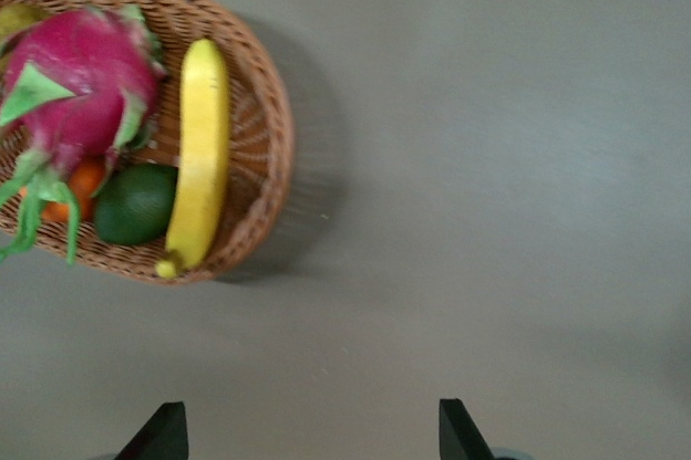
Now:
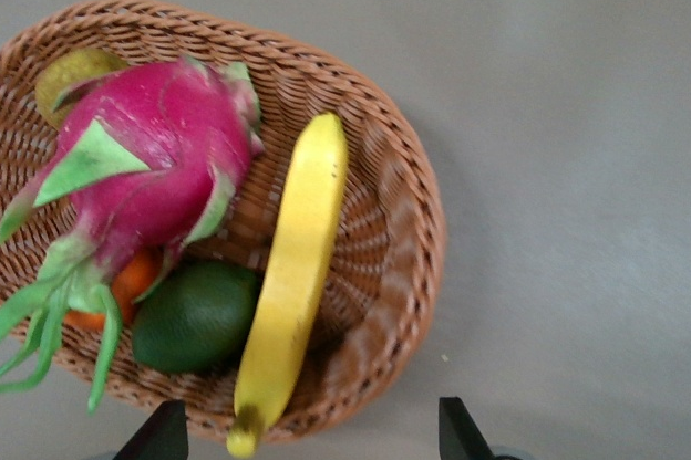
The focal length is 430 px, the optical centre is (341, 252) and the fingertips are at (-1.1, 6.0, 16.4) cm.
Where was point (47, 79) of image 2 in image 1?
out of view
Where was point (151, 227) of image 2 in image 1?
[87, 139]
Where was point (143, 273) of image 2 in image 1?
[93, 177]
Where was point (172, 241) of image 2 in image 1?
[108, 150]
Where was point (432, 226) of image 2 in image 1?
[283, 115]
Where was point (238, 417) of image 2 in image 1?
[164, 256]
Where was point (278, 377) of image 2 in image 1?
[195, 234]
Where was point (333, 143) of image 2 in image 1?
[209, 61]
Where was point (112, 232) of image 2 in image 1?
[60, 145]
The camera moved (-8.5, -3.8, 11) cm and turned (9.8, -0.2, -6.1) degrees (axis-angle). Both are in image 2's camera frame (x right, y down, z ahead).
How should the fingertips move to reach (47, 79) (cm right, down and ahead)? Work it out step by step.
Same point in image 1: out of view, so can't triangulate
Estimated depth: about 27.2 cm
Right of the camera: about -18.9 cm
Down from the camera: about -11.2 cm
Offset = (right, down, depth) - fingertips = (-18.9, -11.2, 27.2) - (-1.1, 6.0, 16.4) = (-17.8, -17.2, 10.8) cm
Between the fingers? no
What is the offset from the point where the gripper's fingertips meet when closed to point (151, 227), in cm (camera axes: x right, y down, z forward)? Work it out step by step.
Same point in image 1: (87, 139)
Lens distortion: small
With the camera's turn undone = (87, 139) rotated by (-9.8, 0.2, 6.1) degrees = (107, 190)
Parallax in x = 107 - 151 = -44 px
Pixels from centre = 107 - 341 = -234 px
Depth = (focal length * move right - pixels from centre * move ahead) / parallax = (430 * (-8.5) - (-234) * 11) / (-44) = (-3655 - (-2574)) / (-44) = -1081 / (-44) = 24.6 cm
Right of the camera: about -11.0 cm
Down from the camera: about -1.5 cm
Offset = (right, down, depth) - fingertips = (-11.0, -1.5, 24.6) - (-1.1, 6.0, 16.4) = (-9.9, -7.5, 8.2) cm
Between the fingers? no
